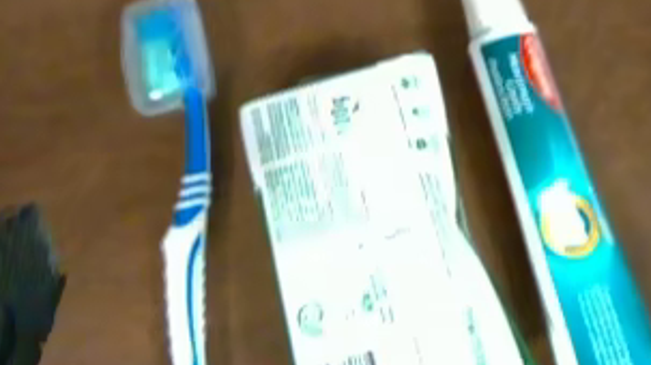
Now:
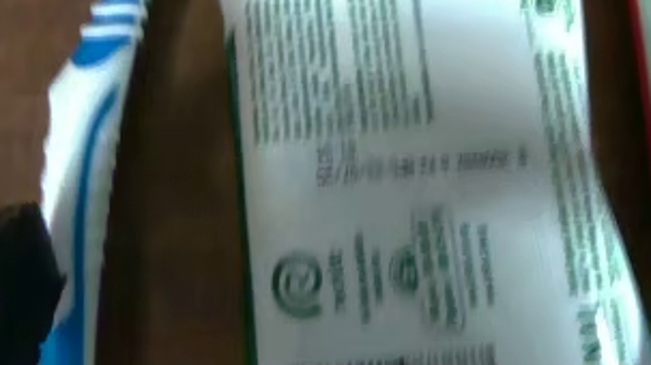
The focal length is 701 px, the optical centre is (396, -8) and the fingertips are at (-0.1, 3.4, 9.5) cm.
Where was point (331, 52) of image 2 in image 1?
[312, 191]
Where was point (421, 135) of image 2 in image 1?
[364, 227]
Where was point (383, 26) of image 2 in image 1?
[338, 172]
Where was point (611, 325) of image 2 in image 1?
[481, 313]
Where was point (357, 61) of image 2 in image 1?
[327, 193]
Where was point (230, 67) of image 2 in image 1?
[261, 208]
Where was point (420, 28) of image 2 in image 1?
[356, 170]
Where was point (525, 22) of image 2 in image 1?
[412, 157]
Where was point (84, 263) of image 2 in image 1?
[195, 340]
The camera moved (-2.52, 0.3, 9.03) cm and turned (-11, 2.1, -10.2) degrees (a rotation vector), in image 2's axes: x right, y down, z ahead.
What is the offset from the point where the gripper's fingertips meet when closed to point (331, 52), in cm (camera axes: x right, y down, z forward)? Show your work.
Same point in image 1: (312, 191)
Lens distortion: small
Without the rotation = (312, 191) rotated by (11, -2.1, 10.2) degrees = (268, 33)
Shift in x = 268 - 331 = -63 px
Pixels from centre = 268 - 396 = -128 px
Depth = (focal length · move right - pixels from centre · move ahead) / shift = (701 · (-2.52) - (-128) · 9.03) / (-63) = (-1766.52 - (-1155.84)) / (-63) = -610.68 / (-63) = 9.7 cm
Right of the camera = (x - centre x) · depth / focal length = (331 - 396) · 9.7 / 701 = -0.9 cm
Down from the camera = (y - centre y) · depth / focal length = (52 - (-8)) · 9.7 / 701 = 0.8 cm
From the fingertips = (right, down, depth) - fingertips = (-0.9, 0.8, 9.7) - (-0.1, 3.4, 9.5) = (-0.8, -2.6, 0.2) cm
Between the fingers? no
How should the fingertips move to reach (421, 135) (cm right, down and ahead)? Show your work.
Same point in image 1: (364, 227)
Lens distortion: small
Without the rotation = (364, 227) rotated by (11, -2.1, 10.2) degrees = (312, 75)
Shift in x = 312 - 421 = -109 px
Pixels from centre = 312 - 396 = -84 px
Depth = (focal length · move right - pixels from centre · move ahead) / shift = (701 · (-2.52) - (-84) · 9.03) / (-109) = (-1766.52 - (-758.52)) / (-109) = -1008 / (-109) = 9.2 cm
Right of the camera = (x - centre x) · depth / focal length = (421 - 396) · 9.2 / 701 = 0.3 cm
Down from the camera = (y - centre y) · depth / focal length = (135 - (-8)) · 9.2 / 701 = 1.9 cm
From the fingertips = (right, down, depth) - fingertips = (0.3, 1.9, 9.2) - (-0.1, 3.4, 9.5) = (0.4, -1.5, -0.3) cm
Between the fingers? maybe
